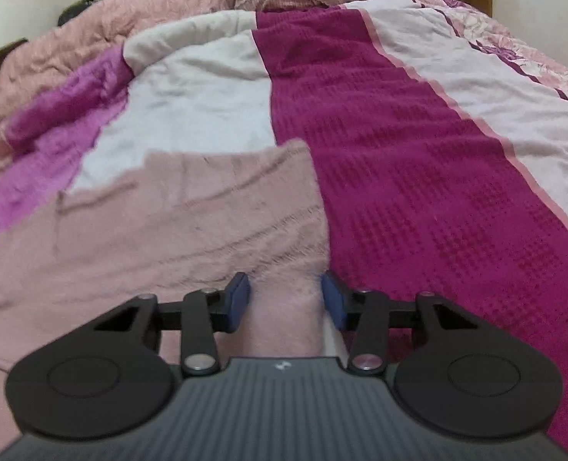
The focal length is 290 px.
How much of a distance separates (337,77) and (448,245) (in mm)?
258

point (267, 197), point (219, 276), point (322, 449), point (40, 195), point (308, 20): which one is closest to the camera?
point (322, 449)

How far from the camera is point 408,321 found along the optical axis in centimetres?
8.6

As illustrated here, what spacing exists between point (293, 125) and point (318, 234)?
14.1 centimetres

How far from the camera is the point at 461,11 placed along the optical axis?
1.342 feet

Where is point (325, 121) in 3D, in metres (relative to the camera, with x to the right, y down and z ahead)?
(0.038, -0.099, 0.247)

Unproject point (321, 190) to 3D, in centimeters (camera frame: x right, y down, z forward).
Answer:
(2.7, -2.9, 20.4)

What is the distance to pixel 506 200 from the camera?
0.157 metres

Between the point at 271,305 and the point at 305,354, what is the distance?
0.034 metres

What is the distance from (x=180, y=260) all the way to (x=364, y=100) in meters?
0.219

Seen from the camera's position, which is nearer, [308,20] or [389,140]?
[389,140]

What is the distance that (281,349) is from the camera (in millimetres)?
127

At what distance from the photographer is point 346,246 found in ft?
0.551

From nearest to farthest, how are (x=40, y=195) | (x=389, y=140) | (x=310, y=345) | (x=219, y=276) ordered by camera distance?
(x=310, y=345), (x=219, y=276), (x=389, y=140), (x=40, y=195)

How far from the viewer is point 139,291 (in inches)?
6.49

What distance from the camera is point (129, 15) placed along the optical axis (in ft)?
2.016

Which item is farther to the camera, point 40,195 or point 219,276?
point 40,195

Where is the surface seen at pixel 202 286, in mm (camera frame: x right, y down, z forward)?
(-47, 33, 160)

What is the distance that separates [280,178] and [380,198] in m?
0.070

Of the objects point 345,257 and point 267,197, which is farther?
point 267,197

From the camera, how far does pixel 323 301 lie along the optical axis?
5.57 inches

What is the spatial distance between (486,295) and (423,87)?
0.767 ft

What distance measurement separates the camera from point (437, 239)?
153mm
